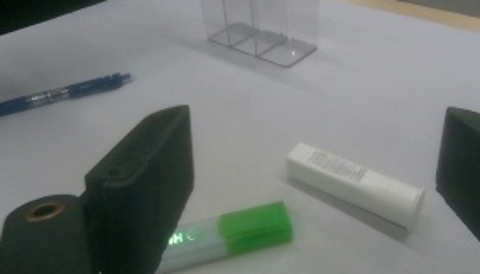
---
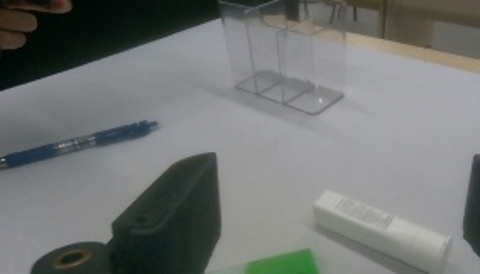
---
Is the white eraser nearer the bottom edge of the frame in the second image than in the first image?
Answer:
Yes.
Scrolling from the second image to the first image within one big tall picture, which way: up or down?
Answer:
Down.
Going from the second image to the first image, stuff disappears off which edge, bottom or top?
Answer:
Top.
